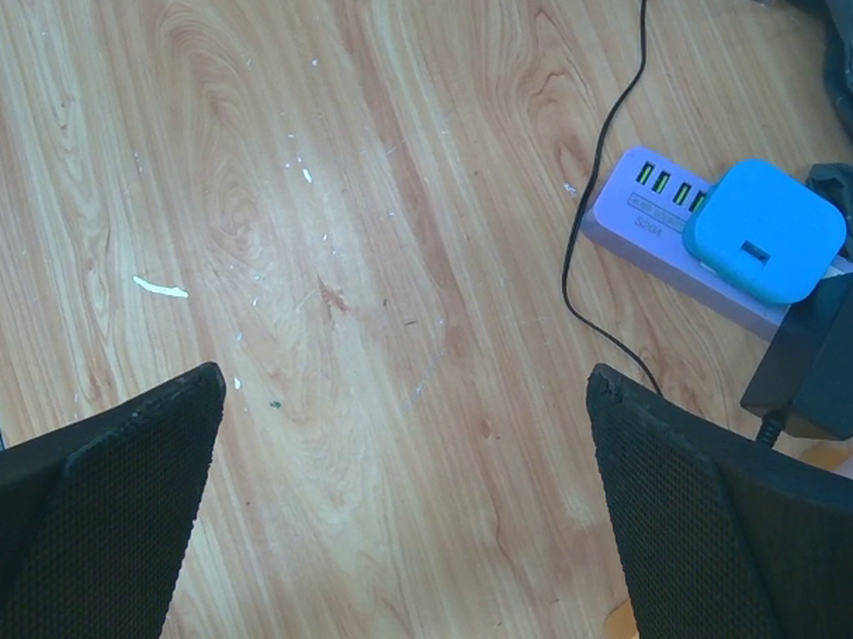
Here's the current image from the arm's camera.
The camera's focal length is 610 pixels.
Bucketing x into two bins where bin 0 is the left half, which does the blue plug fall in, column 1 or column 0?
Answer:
column 1
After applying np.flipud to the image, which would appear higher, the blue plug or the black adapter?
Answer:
the black adapter
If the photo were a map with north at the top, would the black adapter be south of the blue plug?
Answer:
yes
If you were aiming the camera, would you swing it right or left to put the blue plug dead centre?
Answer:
right
